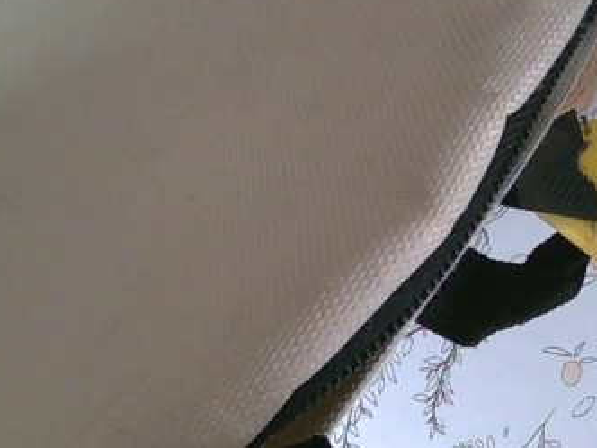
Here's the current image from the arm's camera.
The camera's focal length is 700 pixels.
How far does the spot at pixel (581, 360) lie from the point of view of this shot? Round it.
Answer:
Around 0.22 meters.
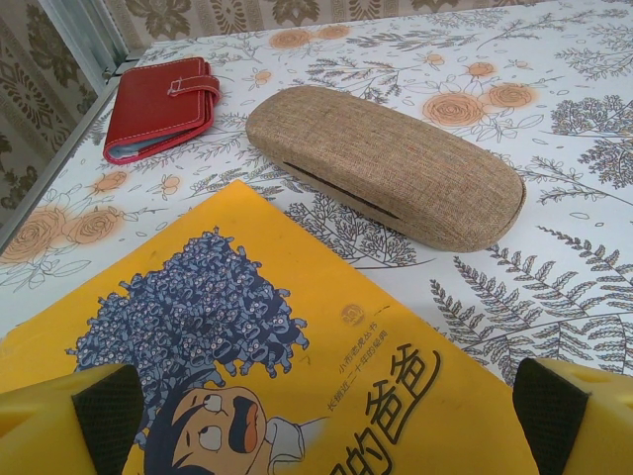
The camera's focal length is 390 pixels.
How far does the spot at pixel (234, 300) lie from the point of view of this shot? Round it.
Answer:
Around 0.17 meters.
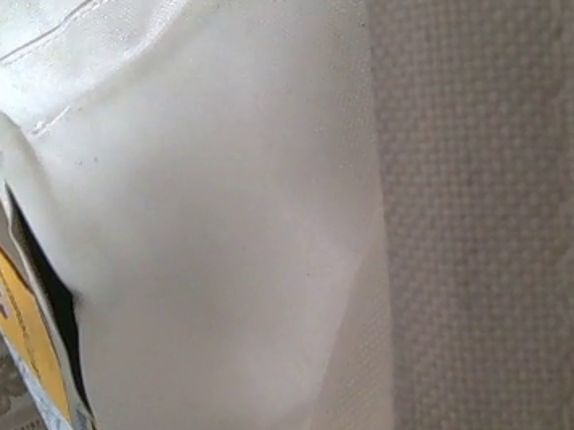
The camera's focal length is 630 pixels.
How far does the spot at pixel (224, 82) lie from the point of view of this shot? Round it.
Answer:
Around 0.17 meters.
